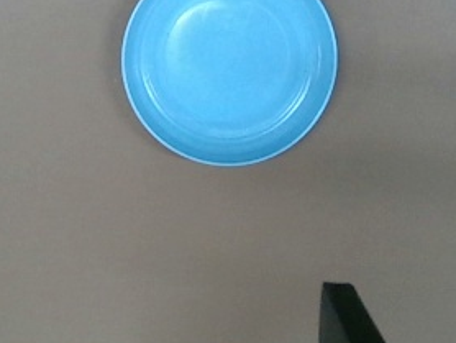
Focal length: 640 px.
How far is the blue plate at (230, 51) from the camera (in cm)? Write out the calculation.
Actual size ≈ 20.0 cm
Edge pixels: (122, 59), (337, 59)
Size in pixels = 337 - 122 = 215 px
Distance from the camera = focal length * actual size / size in pixels = 640 * 20.0 / 215 = 59.5 cm
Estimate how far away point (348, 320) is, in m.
0.13
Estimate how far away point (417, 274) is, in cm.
64.5
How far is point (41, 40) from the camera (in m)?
0.61
